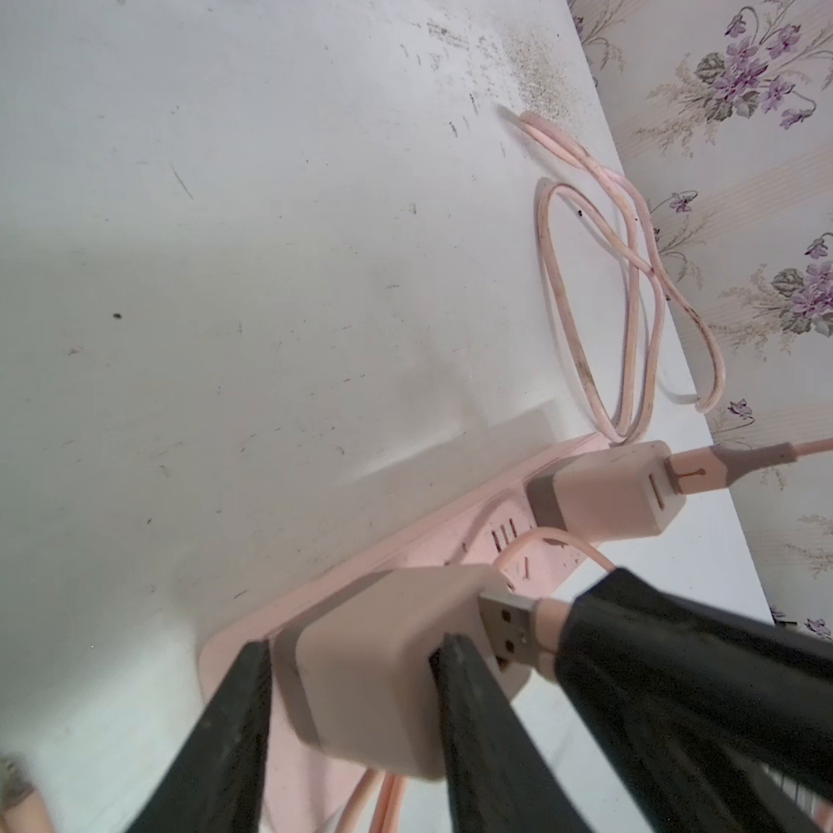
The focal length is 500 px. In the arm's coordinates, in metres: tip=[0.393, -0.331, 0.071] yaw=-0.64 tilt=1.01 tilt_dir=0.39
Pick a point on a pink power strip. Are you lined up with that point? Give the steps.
Pink power strip: pixel (462, 533)
Going straight down, the gripper lands at: (350, 662)
Offset right in the picture ≈ 0.080 m
Offset up in the picture ≈ 0.027 m
Picture right, in the arm's axes = (cos(yaw), sin(yaw)) = (cos(-0.64), sin(-0.64)) = (0.802, -0.597)
Picture up, in the arm's axes = (-sin(yaw), cos(yaw)) = (0.597, 0.802)
Move = offset right × picture right + offset up × picture up = 0.080 × (0.802, -0.597) + 0.027 × (0.597, 0.802) = (0.080, -0.026) m
Goal = tip + move = (0.393, -0.331) + (0.080, -0.026) = (0.473, -0.357) m
Distance to move = √(0.080² + (-0.026)²) = 0.084 m
Lined up (within 0.02 m)? 0.084 ≥ 0.02, so no
